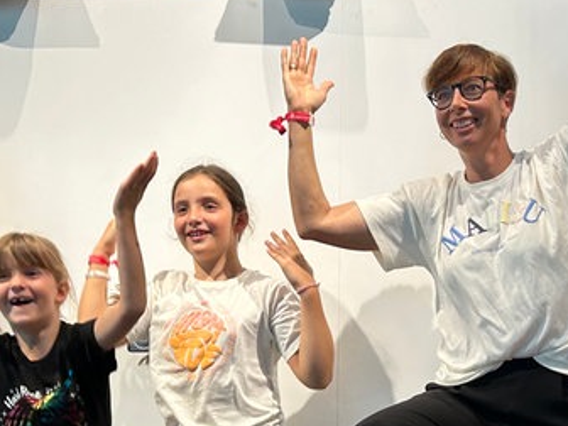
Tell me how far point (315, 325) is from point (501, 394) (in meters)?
0.49

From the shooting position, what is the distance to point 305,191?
2.65 metres

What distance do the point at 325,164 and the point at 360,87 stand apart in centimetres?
27

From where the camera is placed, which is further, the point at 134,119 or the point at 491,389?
the point at 134,119

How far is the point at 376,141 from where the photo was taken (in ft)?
10.7

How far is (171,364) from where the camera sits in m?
2.78

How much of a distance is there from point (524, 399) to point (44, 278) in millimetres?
1150

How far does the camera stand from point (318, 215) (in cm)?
266

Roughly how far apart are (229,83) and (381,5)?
1.76 ft

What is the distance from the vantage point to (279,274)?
127 inches

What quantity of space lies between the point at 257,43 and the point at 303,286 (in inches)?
40.2

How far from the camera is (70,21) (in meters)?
3.47

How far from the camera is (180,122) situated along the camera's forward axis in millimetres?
3350

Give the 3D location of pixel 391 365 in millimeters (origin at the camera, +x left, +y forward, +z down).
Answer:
(-318, 3125, 454)

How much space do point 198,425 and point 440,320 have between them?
674 millimetres

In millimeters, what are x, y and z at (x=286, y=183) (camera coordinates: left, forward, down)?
(-7, 3293, -91)

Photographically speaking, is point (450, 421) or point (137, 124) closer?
point (450, 421)

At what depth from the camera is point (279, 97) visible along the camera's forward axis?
11.0 ft

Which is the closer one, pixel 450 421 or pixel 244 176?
pixel 450 421

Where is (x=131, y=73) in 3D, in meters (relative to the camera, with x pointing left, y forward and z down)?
(0.49, 3.41, -0.45)

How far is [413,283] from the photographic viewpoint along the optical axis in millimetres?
3172
